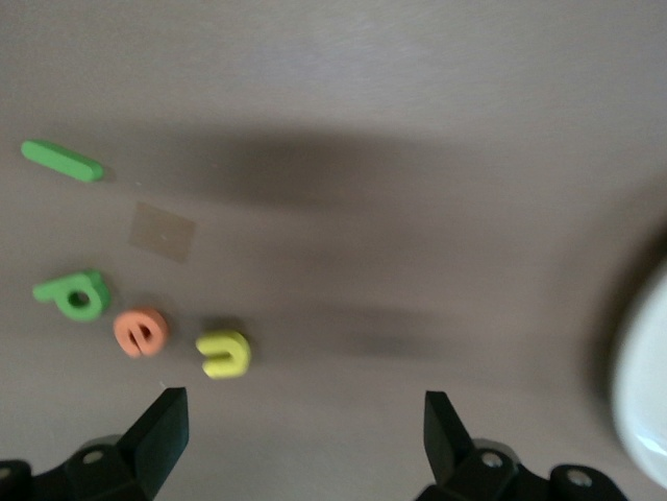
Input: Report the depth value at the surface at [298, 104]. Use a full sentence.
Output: The surface at [298, 104] has a depth from the camera of 178 mm.
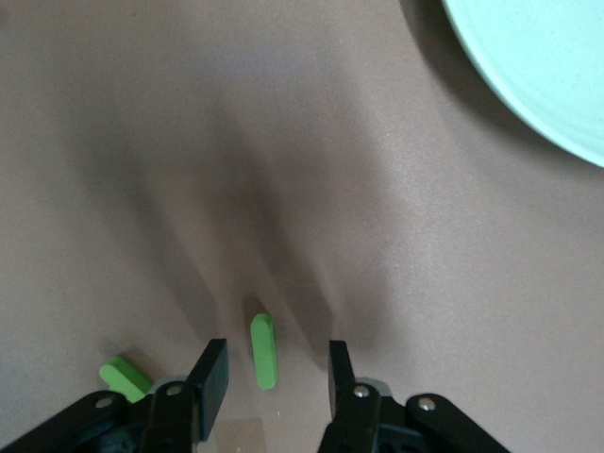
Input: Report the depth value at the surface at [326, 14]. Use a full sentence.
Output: The surface at [326, 14] has a depth from the camera of 142 mm.
